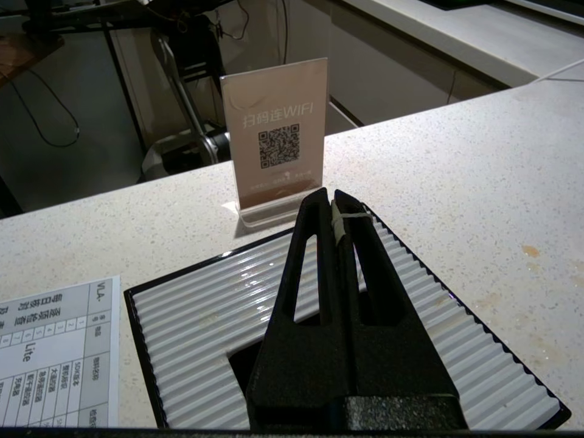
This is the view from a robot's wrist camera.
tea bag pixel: not in this picture
